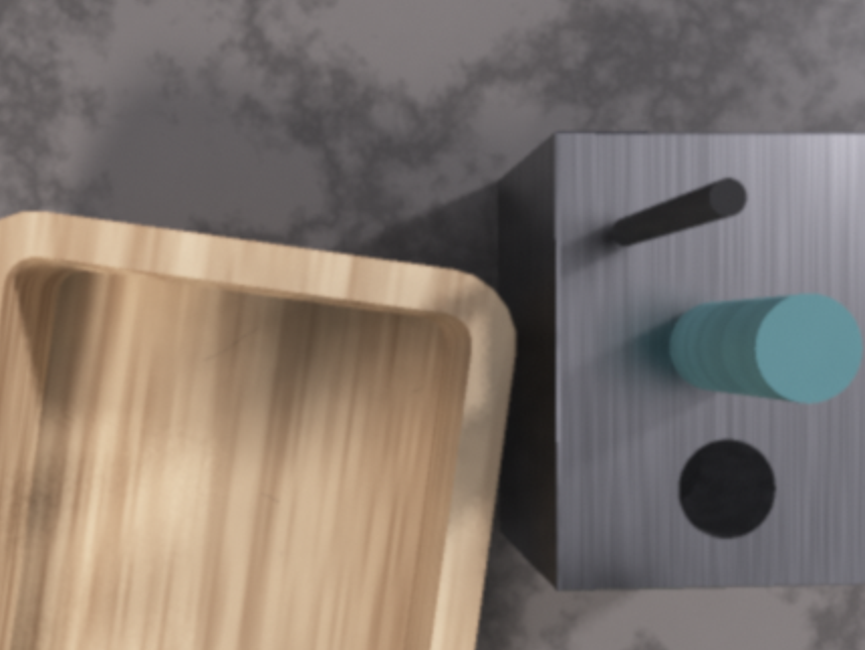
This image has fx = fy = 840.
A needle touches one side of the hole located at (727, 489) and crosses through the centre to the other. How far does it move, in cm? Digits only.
2

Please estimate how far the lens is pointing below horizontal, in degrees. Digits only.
82

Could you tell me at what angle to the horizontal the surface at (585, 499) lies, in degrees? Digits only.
0

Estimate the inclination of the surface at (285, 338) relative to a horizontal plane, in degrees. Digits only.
0

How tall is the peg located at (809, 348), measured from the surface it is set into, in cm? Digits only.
3

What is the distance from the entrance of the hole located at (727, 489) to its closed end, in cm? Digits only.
3

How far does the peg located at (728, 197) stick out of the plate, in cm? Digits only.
4

